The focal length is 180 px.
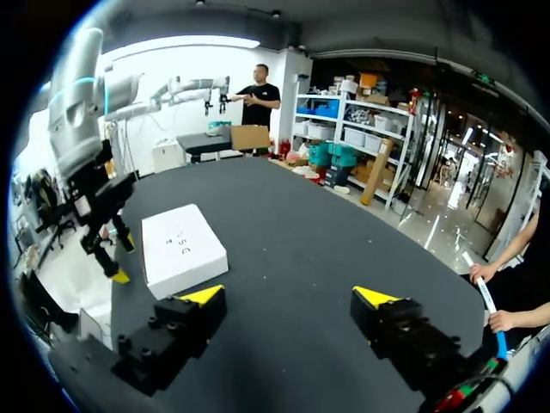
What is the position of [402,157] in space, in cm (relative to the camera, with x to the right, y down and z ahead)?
(152.9, -84.8, 193.6)

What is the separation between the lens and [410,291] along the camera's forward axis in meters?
0.281

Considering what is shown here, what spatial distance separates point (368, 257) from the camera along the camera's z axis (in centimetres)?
36.1

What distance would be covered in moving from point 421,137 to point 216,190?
2555mm

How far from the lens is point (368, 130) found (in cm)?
235.3

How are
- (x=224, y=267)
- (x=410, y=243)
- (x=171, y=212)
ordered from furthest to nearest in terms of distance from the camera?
(x=410, y=243)
(x=171, y=212)
(x=224, y=267)

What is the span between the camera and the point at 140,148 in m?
2.169

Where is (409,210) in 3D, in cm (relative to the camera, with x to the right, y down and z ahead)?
(192.4, -16.5, 237.7)

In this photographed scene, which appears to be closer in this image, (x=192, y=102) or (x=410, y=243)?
(x=410, y=243)

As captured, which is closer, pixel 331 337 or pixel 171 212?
pixel 331 337

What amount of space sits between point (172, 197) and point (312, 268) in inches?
19.25

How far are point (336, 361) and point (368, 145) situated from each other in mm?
2716

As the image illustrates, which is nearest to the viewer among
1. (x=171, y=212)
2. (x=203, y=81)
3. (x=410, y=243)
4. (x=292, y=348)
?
(x=292, y=348)

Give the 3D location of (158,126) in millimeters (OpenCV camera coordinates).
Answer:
(-2219, -1613, 2186)

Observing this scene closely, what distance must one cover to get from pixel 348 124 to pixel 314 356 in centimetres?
300.1

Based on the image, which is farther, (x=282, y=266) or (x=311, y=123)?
(x=311, y=123)

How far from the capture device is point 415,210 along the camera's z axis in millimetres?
2463

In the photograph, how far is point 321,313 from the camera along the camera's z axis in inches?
9.68

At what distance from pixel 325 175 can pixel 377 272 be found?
2718 millimetres

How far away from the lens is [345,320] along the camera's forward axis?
9.30 inches

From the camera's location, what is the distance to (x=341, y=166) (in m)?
2.518

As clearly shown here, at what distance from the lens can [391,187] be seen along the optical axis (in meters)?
2.227

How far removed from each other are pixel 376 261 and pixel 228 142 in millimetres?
1416
